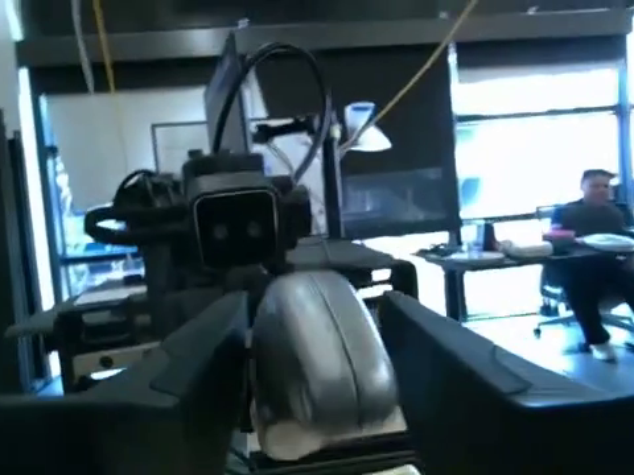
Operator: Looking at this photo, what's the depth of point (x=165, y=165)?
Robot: 2824 millimeters
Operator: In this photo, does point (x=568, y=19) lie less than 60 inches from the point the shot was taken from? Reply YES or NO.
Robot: NO
